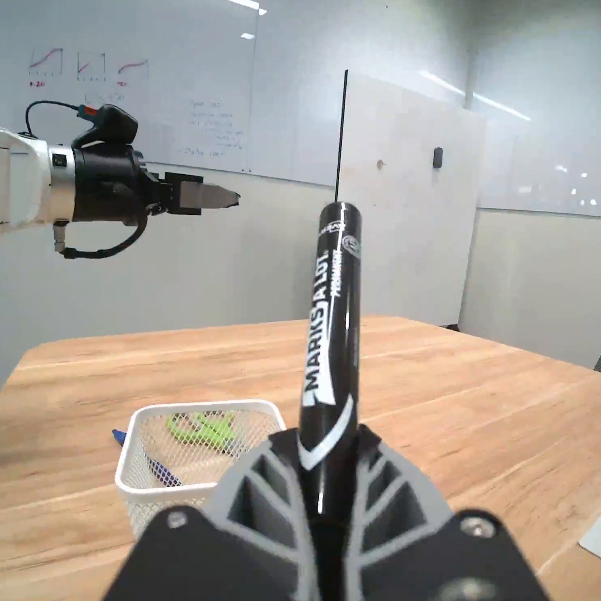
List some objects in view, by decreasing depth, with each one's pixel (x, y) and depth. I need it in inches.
- whiteboard: [411, 162]; 91.5 in
- green object: [214, 430]; 11.0 in
- white mesh basket: [175, 454]; 10.8 in

